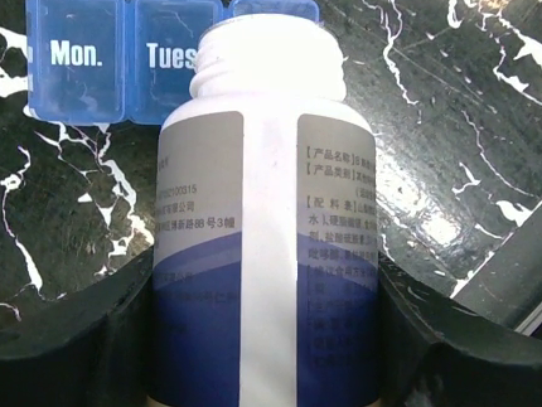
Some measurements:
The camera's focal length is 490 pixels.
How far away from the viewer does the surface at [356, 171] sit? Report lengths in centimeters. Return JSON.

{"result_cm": 9.9}

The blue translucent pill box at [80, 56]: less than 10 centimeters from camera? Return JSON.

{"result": false}

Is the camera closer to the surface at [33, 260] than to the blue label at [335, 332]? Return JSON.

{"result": false}

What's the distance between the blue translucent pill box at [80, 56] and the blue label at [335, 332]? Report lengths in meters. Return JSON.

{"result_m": 0.110}

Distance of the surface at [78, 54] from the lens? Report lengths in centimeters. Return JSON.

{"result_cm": 14.0}

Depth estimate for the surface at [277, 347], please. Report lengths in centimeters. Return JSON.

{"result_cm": 8.8}

